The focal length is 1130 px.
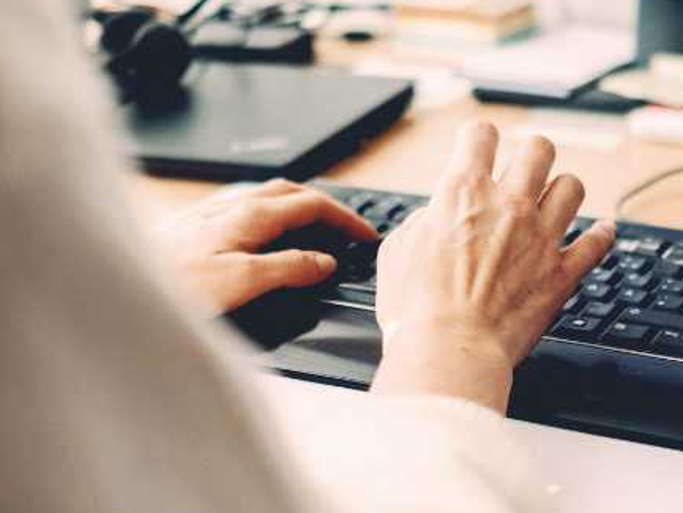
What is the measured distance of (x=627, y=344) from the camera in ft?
1.75

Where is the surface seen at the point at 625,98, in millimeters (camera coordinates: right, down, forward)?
(245, -136, 960)

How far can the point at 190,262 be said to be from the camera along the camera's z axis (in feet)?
2.10

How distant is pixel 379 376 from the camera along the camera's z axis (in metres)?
0.46

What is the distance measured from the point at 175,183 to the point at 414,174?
7.0 inches

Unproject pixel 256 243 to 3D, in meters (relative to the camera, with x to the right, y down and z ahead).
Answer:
(-0.05, -0.01, 0.66)

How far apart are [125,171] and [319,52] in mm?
978

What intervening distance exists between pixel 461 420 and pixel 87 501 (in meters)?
0.18

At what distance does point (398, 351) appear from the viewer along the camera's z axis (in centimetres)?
48

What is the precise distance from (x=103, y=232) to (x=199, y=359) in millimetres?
37

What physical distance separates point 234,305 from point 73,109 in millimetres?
397

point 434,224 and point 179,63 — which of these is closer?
point 434,224

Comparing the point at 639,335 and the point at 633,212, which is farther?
the point at 633,212

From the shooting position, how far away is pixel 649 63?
3.40 ft

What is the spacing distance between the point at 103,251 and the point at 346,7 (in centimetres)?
109

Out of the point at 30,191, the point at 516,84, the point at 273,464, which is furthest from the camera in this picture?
the point at 516,84

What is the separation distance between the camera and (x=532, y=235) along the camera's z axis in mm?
568

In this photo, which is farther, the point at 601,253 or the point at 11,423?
the point at 601,253

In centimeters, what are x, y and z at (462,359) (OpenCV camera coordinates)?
(5, 4, 47)

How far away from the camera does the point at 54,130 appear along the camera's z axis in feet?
0.73

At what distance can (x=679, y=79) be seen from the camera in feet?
3.29

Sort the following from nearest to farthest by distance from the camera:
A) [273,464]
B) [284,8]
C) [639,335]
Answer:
[273,464], [639,335], [284,8]

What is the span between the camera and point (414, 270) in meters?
0.54
